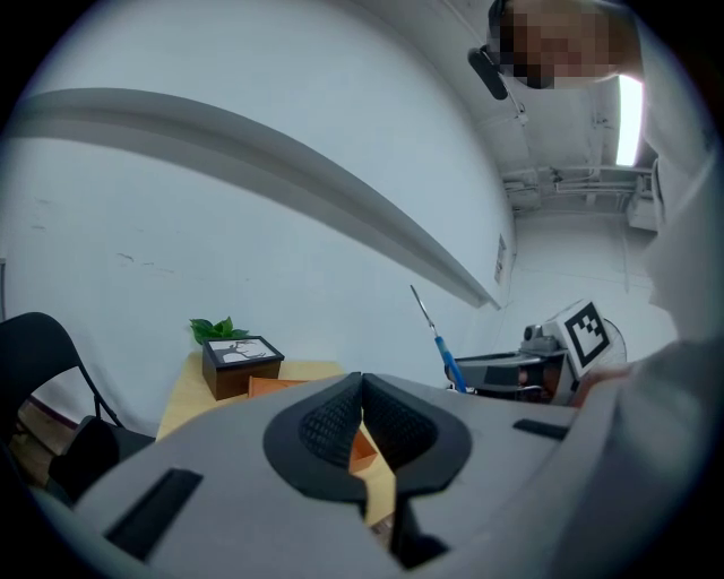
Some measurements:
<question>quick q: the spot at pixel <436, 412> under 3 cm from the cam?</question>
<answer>Nope</answer>
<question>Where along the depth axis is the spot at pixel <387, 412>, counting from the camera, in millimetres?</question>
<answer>79 mm</answer>
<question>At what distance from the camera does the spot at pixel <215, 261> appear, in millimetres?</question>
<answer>474 mm</answer>
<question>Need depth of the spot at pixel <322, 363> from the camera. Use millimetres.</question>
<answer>746 mm</answer>
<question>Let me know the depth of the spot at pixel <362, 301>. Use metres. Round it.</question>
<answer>0.84 m</answer>
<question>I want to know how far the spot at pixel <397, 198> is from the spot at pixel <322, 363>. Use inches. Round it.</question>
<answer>32 in</answer>
